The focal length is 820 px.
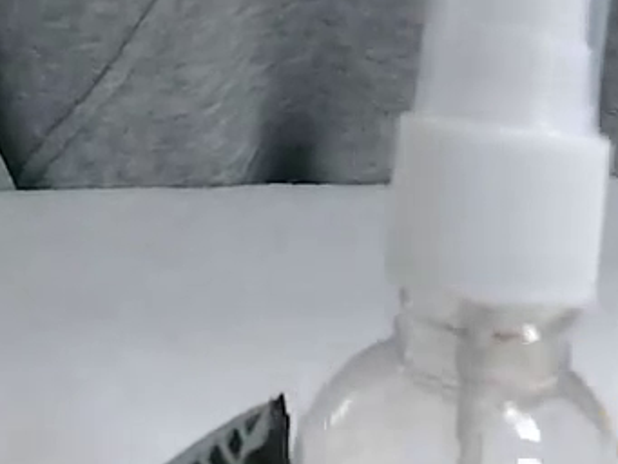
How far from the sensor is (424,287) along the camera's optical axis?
96 mm

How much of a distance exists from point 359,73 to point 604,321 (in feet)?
0.406

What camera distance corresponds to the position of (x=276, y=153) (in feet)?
1.044

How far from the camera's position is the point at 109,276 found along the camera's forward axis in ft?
0.858

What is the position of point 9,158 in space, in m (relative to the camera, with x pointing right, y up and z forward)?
(-0.108, 0.026, 0.305)

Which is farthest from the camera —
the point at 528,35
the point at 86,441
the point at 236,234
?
the point at 236,234

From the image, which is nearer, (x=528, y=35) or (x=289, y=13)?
(x=528, y=35)

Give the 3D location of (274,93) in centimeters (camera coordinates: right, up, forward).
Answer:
(-1.3, 5.1, 30.5)

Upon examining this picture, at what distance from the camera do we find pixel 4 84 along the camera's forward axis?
29.6 cm

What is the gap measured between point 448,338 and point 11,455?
5.85 inches

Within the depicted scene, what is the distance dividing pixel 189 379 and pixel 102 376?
24mm

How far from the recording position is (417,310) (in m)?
0.098

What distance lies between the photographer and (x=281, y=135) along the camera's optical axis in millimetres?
315

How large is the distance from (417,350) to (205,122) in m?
0.225

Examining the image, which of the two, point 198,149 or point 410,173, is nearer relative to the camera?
point 410,173

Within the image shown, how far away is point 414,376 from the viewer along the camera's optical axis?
0.325 feet

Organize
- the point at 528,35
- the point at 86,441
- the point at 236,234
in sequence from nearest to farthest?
the point at 528,35 → the point at 86,441 → the point at 236,234

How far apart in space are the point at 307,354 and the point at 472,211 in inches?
5.93

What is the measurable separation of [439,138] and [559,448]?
0.041 m

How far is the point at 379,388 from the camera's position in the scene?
10.1 centimetres

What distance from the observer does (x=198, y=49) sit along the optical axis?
0.292 meters

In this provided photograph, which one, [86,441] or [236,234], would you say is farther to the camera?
[236,234]

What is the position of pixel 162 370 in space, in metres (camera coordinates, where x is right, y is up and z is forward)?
(-0.041, -0.039, 0.231)
